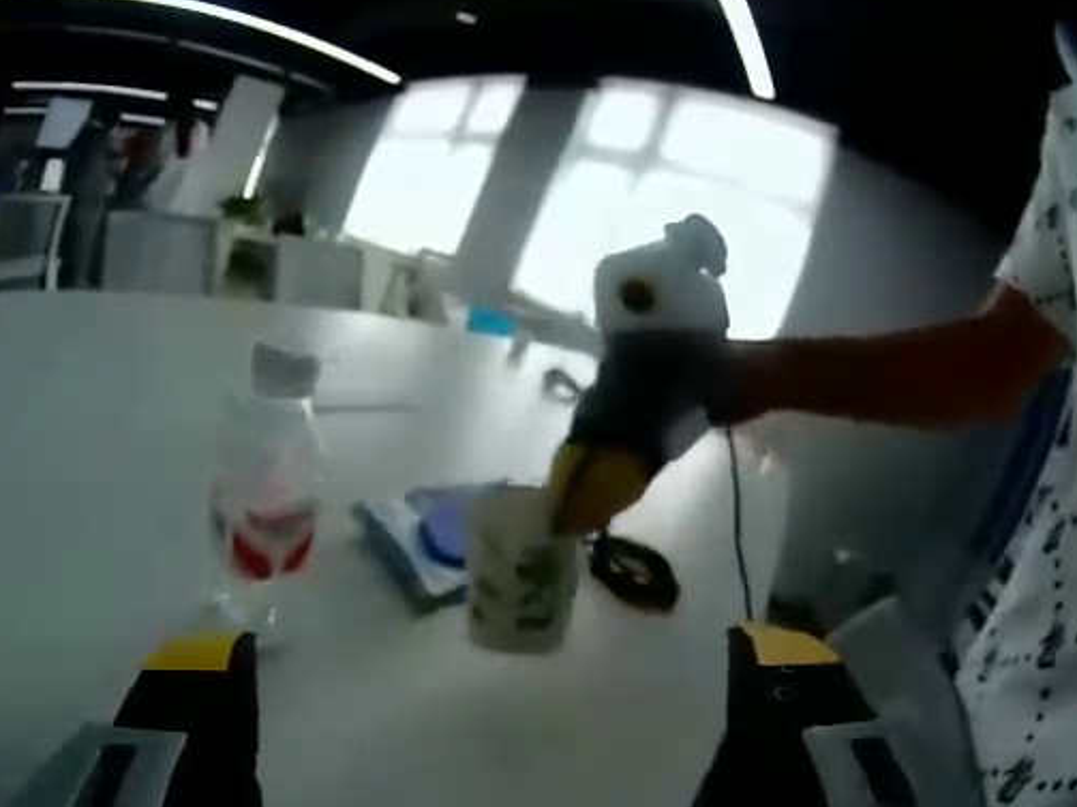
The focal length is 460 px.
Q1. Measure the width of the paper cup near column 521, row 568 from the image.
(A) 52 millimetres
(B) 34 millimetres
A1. A

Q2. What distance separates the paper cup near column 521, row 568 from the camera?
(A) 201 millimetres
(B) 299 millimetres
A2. A

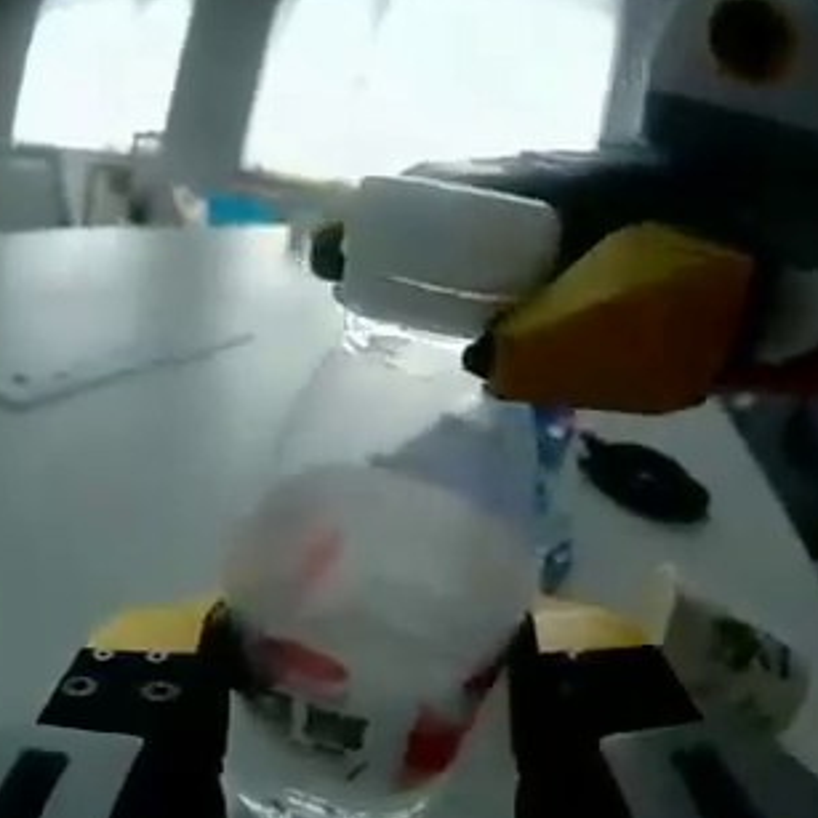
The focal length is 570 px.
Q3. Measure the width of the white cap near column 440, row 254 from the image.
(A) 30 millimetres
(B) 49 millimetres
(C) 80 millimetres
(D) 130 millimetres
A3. A

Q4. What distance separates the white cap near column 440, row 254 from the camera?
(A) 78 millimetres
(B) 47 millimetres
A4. A

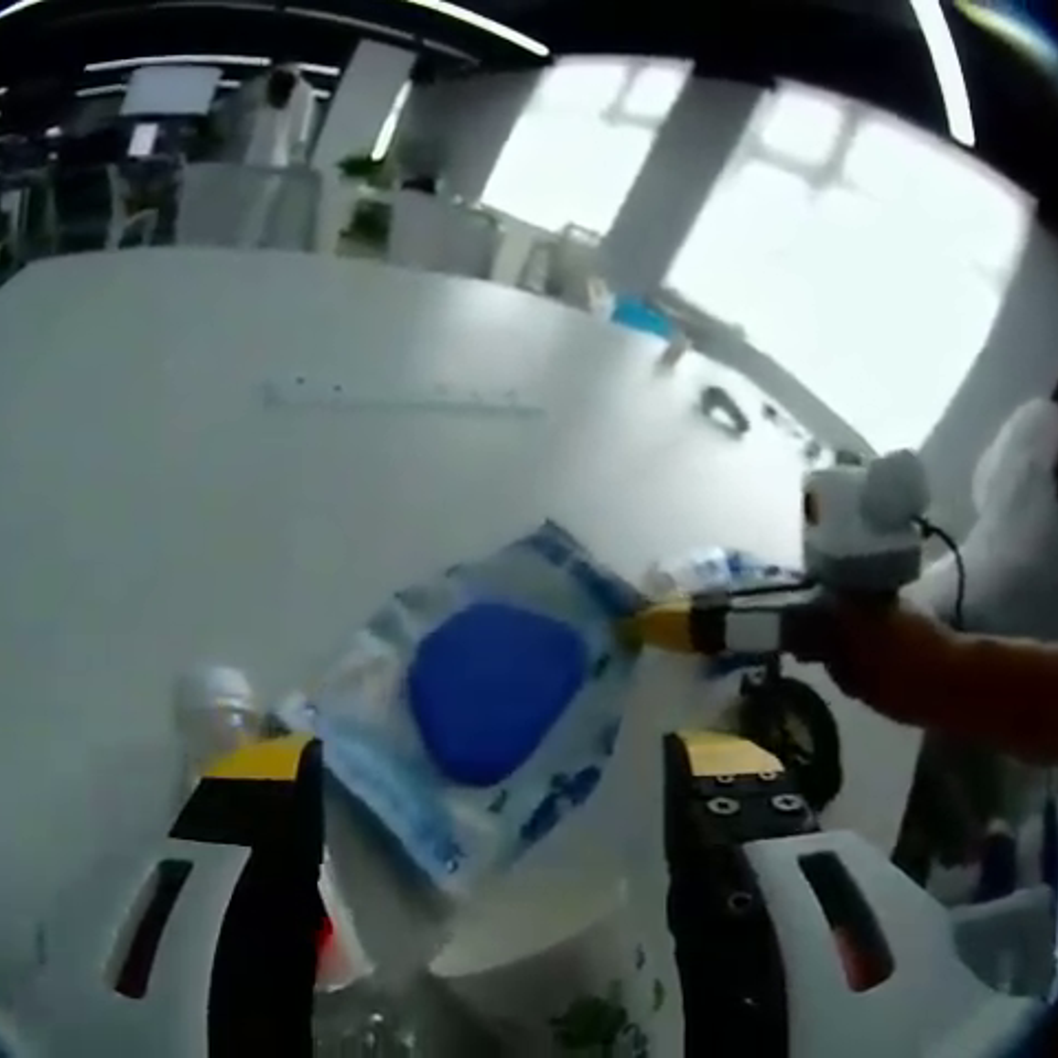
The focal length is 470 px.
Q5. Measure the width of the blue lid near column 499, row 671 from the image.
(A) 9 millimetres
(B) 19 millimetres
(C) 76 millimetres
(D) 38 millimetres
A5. C

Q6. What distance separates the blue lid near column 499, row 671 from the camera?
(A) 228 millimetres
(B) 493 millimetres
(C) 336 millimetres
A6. A

